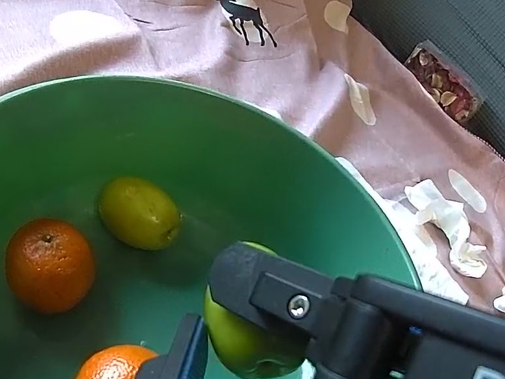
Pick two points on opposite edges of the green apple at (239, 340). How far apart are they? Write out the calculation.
Actual span: about 3.1 cm
Opposite edges: (204, 322), (296, 370)
Span in pixels = sqrt((296 - 204)^2 + (370 - 322)^2) = 104 px
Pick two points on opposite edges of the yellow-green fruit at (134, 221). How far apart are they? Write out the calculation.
Actual span: about 3.4 cm
Opposite edges: (123, 243), (154, 183)
Span in pixels = sqrt((154 - 123)^2 + (243 - 183)^2) = 68 px
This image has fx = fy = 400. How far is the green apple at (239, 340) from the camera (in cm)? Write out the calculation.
Distance = focal length * actual span / span in pixels = 400 * 3.1 / 104 = 11.9 cm
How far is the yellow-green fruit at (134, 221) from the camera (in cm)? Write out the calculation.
Distance = focal length * actual span / span in pixels = 400 * 3.4 / 68 = 20.0 cm
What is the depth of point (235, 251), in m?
0.109
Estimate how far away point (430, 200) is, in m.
0.330
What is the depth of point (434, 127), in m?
0.509
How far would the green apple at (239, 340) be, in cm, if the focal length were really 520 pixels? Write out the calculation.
Distance = focal length * actual span / span in pixels = 520 * 3.1 / 104 = 15.5 cm
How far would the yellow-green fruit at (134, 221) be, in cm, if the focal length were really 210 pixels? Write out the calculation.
Distance = focal length * actual span / span in pixels = 210 * 3.4 / 68 = 10.5 cm
